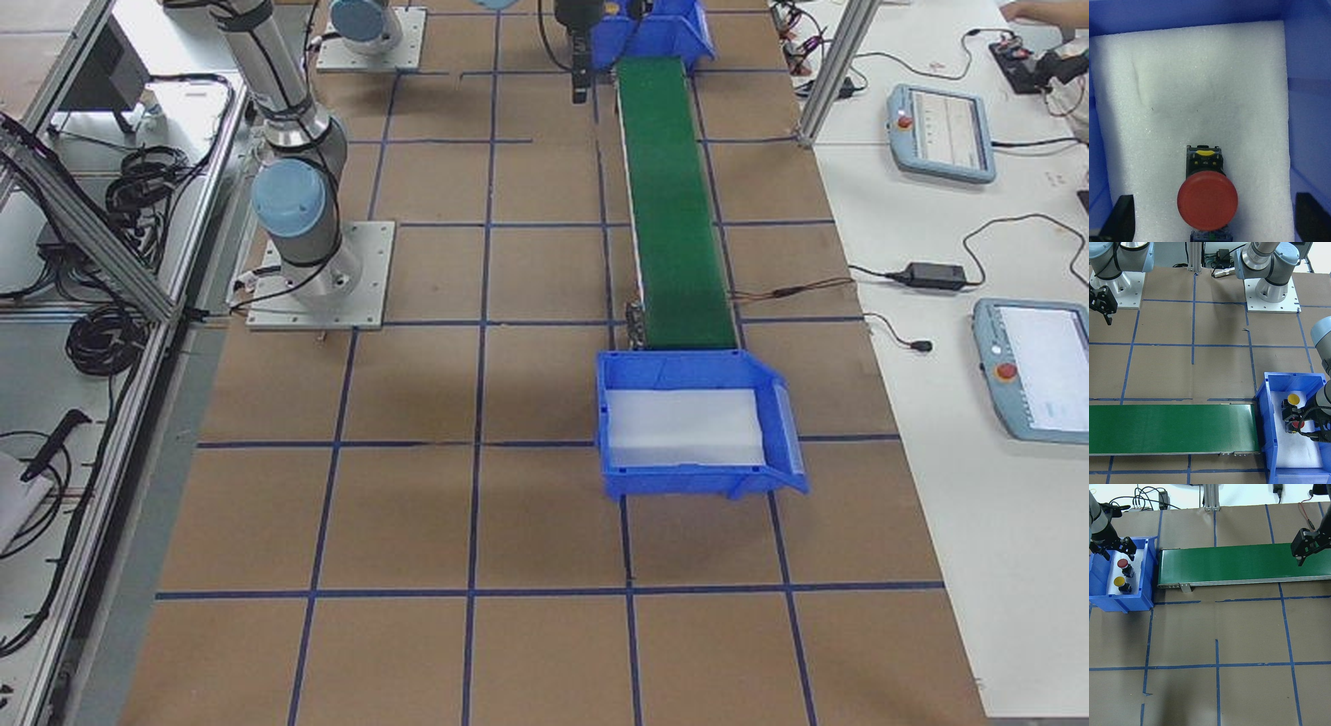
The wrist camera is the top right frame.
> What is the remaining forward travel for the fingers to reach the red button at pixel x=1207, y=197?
6 millimeters
